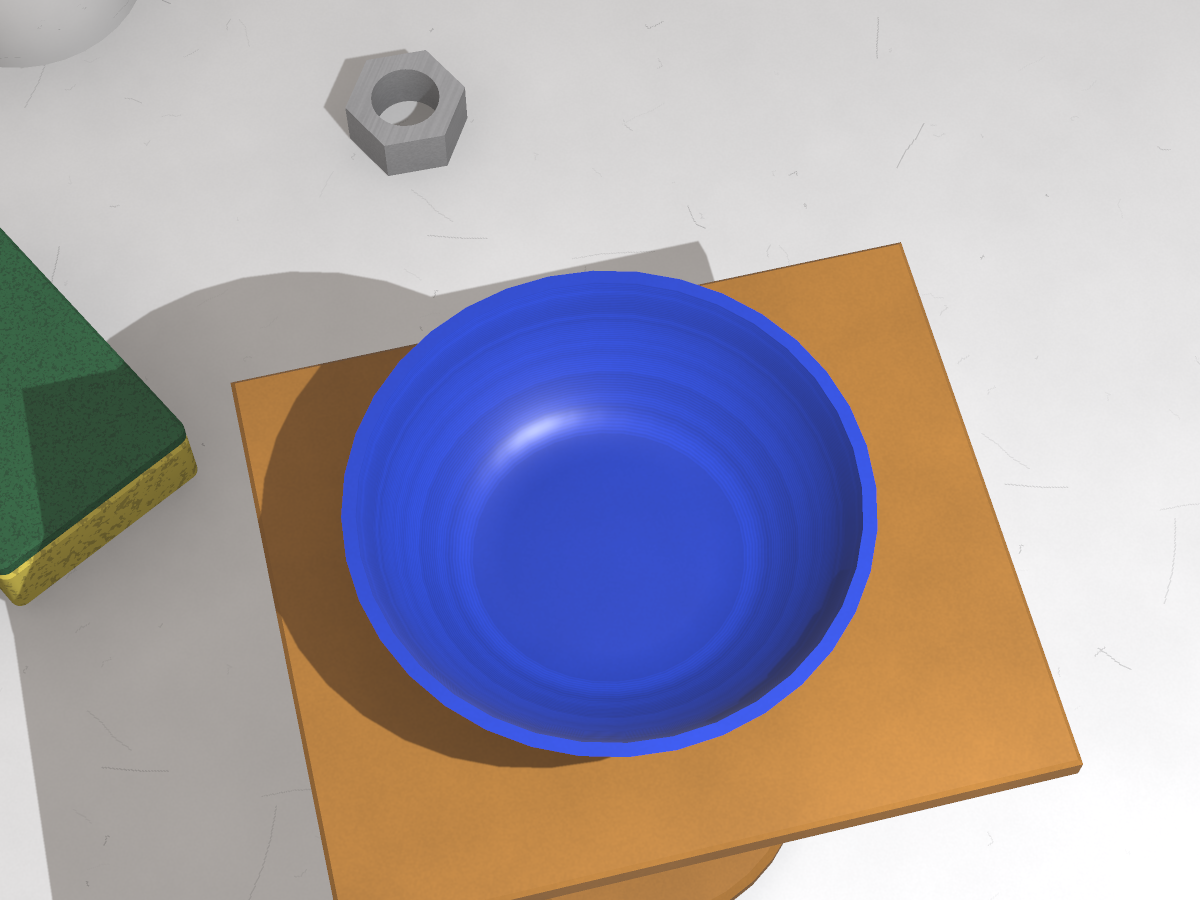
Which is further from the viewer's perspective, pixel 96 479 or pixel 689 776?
pixel 96 479

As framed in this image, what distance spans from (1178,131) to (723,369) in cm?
27.7

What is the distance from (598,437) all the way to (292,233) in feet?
0.721

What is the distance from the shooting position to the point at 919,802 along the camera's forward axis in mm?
505

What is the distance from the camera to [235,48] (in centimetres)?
75.6

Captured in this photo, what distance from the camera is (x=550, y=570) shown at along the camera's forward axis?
523mm

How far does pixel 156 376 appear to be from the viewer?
70.4 cm

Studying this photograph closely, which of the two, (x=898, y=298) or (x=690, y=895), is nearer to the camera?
(x=898, y=298)

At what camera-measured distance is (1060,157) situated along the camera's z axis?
0.740m

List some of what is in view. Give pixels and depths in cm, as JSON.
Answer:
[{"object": "nut", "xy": [402, 86], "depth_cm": 74.0}]

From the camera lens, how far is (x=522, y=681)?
50.7 cm

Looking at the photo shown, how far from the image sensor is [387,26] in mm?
760

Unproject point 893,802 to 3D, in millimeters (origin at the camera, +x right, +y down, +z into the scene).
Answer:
(62, 74, 504)

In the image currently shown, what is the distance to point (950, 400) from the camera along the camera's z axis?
0.546 meters

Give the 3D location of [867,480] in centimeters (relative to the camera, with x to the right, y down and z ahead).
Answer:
(5.6, 0.6, 50.2)

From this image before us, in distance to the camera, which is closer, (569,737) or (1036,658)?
(569,737)

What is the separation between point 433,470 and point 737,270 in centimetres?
22.1

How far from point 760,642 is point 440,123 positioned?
270 millimetres
